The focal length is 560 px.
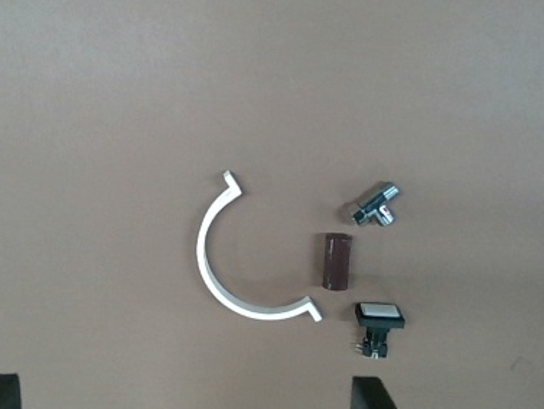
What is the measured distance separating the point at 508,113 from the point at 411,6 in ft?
0.522

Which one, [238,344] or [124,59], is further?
[238,344]

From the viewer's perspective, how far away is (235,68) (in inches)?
24.20

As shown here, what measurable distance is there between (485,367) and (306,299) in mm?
232

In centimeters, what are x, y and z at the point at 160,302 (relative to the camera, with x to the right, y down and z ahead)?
(-13.3, 11.7, 65.9)

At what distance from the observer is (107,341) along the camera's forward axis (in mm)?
665

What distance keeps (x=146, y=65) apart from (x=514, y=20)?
0.401 meters

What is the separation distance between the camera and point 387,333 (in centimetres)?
65.8

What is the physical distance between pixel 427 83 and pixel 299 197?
0.616 ft

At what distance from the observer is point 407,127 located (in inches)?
25.01

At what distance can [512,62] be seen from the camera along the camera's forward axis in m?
0.628

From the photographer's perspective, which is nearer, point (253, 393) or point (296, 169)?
point (296, 169)

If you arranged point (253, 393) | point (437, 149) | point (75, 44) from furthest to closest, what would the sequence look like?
1. point (253, 393)
2. point (437, 149)
3. point (75, 44)

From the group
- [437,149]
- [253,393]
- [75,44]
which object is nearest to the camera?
[75,44]

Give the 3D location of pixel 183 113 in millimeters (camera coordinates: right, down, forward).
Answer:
(-99, -102, 621)

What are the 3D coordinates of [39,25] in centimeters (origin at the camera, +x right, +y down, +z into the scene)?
(-25.8, -19.9, 59.6)

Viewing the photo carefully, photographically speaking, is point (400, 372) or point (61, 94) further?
point (400, 372)

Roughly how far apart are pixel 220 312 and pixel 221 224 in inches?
4.21

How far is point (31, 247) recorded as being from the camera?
2.100 ft

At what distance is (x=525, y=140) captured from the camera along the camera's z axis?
25.36 inches

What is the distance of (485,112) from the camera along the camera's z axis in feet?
2.088

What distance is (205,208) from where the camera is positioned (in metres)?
0.641

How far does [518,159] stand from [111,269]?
0.480 m
